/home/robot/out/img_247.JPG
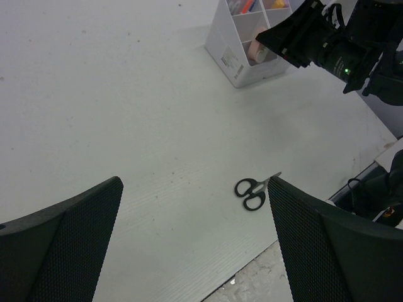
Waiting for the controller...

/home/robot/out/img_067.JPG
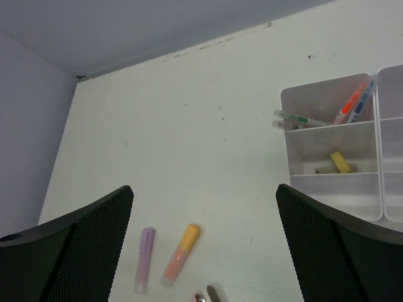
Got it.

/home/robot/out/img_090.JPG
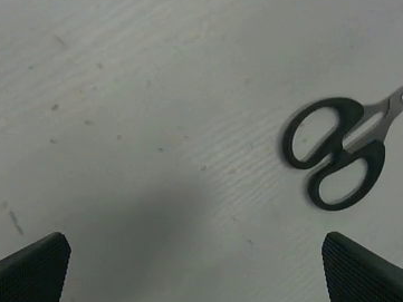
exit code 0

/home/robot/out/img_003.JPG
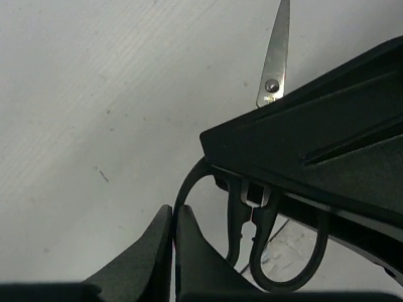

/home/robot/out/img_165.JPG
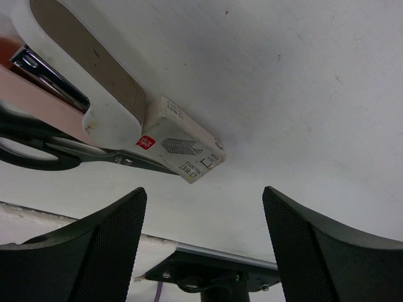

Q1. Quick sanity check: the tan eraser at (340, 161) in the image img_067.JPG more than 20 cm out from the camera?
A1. yep

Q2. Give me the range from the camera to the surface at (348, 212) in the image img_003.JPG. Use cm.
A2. 11.7 cm

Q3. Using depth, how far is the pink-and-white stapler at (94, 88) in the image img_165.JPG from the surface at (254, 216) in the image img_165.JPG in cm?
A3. 18.9 cm

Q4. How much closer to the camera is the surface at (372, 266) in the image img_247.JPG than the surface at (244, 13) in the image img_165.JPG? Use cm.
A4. 4.4 cm

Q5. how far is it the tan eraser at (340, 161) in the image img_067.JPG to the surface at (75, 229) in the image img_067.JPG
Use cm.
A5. 33.7 cm

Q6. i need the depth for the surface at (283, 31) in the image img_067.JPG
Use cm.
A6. 48.2 cm

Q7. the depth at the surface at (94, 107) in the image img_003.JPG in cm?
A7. 33.8 cm

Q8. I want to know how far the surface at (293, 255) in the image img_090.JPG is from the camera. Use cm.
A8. 23.1 cm

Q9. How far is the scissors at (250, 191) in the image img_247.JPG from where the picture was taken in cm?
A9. 44.5 cm

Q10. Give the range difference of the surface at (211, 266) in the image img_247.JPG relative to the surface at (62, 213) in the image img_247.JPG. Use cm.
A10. 27.9 cm

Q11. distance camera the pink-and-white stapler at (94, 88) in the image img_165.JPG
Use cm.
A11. 9.7 cm

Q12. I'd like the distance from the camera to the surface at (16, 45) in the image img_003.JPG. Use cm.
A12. 32.7 cm

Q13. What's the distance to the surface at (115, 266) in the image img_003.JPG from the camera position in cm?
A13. 8.8 cm

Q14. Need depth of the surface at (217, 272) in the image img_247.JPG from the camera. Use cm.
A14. 36.9 cm

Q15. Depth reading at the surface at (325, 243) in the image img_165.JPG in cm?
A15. 7.0 cm

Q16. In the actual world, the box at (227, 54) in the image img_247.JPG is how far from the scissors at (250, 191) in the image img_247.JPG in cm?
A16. 29.9 cm

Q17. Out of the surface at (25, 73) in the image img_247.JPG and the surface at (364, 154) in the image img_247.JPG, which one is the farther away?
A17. the surface at (364, 154) in the image img_247.JPG

